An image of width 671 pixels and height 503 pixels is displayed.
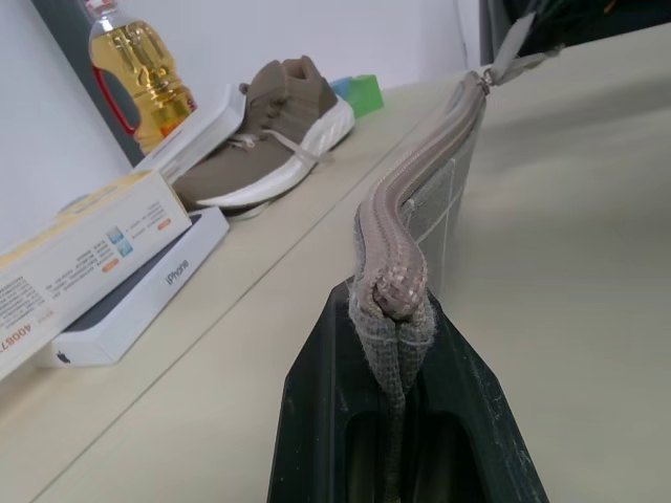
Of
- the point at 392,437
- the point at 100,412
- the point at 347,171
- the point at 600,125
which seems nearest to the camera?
the point at 392,437

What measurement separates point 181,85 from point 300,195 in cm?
27.7

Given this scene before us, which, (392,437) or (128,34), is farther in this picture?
(128,34)

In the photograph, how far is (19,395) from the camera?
295mm

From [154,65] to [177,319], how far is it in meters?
0.390

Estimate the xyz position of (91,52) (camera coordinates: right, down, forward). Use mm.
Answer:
(-307, -256, 516)

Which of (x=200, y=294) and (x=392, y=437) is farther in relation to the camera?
(x=200, y=294)

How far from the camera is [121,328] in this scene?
11.49 inches

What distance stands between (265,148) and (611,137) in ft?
1.018

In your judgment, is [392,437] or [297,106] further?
[297,106]

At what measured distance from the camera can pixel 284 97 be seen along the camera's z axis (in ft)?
1.483

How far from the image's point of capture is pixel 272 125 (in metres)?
0.451

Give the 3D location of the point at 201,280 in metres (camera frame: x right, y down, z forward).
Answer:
(-0.111, 0.021, 0.346)

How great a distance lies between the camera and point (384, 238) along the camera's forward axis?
7.6 cm

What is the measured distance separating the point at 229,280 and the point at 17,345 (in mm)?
145

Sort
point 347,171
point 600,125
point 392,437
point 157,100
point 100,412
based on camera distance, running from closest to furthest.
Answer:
point 392,437, point 100,412, point 600,125, point 347,171, point 157,100

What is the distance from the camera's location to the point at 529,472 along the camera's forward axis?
0.177 ft

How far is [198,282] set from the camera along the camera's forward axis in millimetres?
346

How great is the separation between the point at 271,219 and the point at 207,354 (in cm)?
17.8

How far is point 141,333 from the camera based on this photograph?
0.305 metres

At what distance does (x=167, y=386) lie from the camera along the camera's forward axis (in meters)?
0.243

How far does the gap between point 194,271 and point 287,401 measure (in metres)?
0.321

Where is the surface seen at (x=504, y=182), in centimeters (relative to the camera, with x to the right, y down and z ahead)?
(11.8, -5.0, 28.7)
